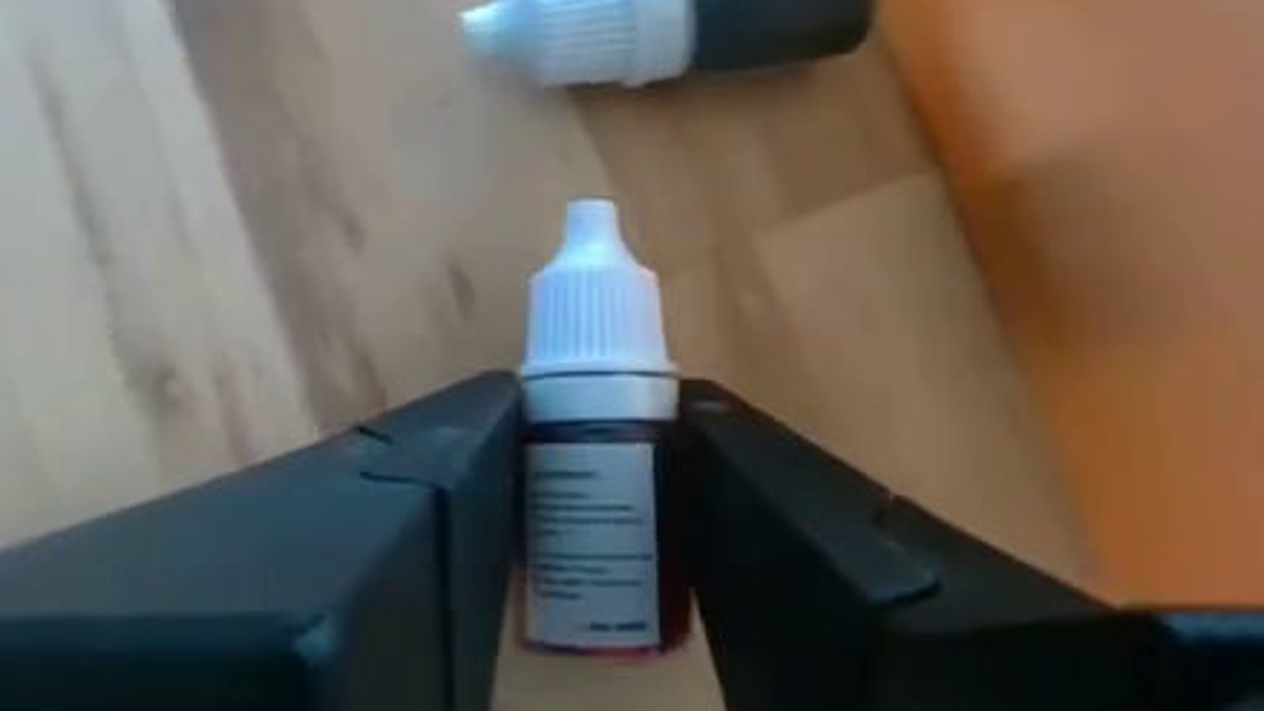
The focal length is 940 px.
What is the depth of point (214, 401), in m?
0.11
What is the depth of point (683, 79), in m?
0.12
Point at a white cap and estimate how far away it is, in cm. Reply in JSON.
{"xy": [591, 312], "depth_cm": 9.6}
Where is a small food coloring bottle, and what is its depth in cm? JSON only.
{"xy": [591, 490], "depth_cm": 9.1}
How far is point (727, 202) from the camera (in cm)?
11.6
